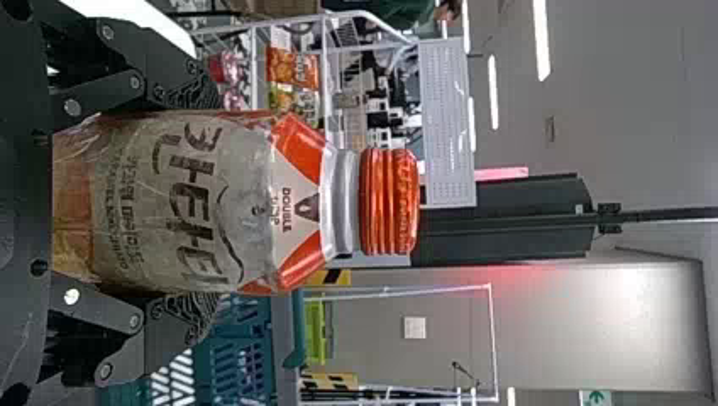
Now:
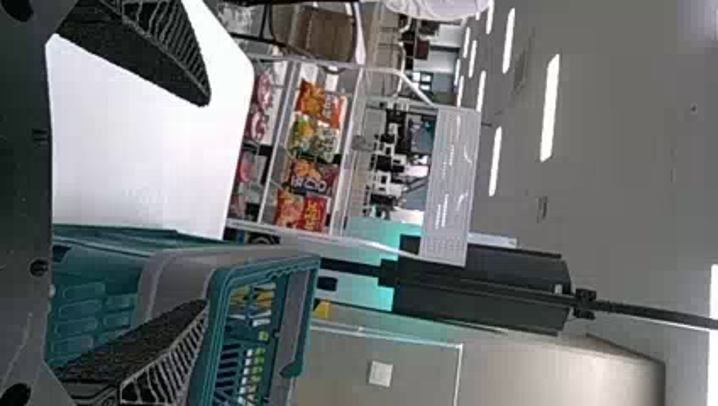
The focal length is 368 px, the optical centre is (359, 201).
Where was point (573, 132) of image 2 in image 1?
[569, 42]
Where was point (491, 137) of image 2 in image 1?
[485, 69]
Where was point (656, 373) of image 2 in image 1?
[692, 271]
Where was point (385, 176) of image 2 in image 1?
[385, 133]
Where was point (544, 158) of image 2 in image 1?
[543, 76]
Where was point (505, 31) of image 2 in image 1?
out of view
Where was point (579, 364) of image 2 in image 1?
[612, 278]
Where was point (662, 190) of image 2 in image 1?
[676, 81]
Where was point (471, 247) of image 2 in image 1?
[481, 185]
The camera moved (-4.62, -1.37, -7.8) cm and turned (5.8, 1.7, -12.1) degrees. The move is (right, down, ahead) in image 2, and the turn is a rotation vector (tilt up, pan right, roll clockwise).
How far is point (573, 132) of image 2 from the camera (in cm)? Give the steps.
Match in image 1: (569, 42)
Lens distortion: small
Corrected for the turn = (569, 42) rotated by (-5.8, -1.7, 12.1) degrees = (572, 130)
Parallax in y = 130 - 132 = -2 px, too small to triangulate
Depth by eye ~ 365.7 cm
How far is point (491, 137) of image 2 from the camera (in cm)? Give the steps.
Match in image 1: (485, 69)
Lens distortion: small
Corrected for the turn = (485, 69) rotated by (-5.8, -1.7, 12.1) degrees = (490, 137)
Parallax in x = 490 - 491 = -1 px, too small to triangulate
Depth by eye ~ 676.0 cm
